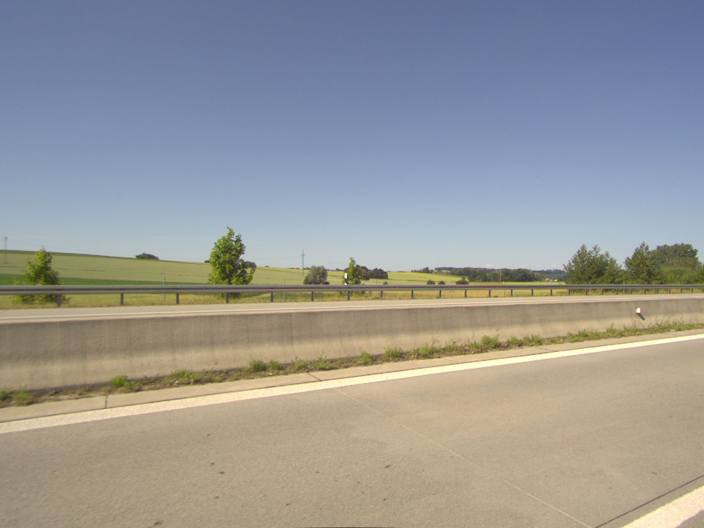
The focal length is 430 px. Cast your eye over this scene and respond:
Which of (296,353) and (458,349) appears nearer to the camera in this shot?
(296,353)

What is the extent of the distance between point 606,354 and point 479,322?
87.2 inches

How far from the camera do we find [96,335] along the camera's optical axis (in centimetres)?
528

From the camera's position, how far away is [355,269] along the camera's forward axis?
30.5 meters

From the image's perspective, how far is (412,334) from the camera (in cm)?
770

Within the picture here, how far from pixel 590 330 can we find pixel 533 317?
1619 mm

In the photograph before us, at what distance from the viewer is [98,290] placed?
634 inches

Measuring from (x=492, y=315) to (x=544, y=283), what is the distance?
22776 millimetres

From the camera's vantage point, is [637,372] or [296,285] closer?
[637,372]

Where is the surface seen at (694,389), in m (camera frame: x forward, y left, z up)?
(5.52, -4.38, -1.54)

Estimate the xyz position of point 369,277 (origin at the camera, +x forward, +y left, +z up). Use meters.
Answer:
(24.44, -0.98, -0.72)

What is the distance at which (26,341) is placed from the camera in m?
4.93

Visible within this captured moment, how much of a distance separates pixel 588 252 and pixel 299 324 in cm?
4000

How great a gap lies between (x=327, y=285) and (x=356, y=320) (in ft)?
45.7

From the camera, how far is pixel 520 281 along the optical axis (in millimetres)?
28130

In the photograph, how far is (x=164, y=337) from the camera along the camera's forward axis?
5.68 m

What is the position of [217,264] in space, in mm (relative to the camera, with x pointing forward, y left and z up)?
(23343, 7234, -46)

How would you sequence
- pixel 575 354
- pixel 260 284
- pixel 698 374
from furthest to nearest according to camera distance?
pixel 260 284
pixel 575 354
pixel 698 374

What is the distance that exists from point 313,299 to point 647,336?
12948 mm

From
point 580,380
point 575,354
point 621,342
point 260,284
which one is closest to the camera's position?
point 580,380

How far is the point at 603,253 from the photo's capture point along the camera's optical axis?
136ft

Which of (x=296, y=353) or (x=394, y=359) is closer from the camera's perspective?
(x=296, y=353)

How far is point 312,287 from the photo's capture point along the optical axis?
67.5 feet
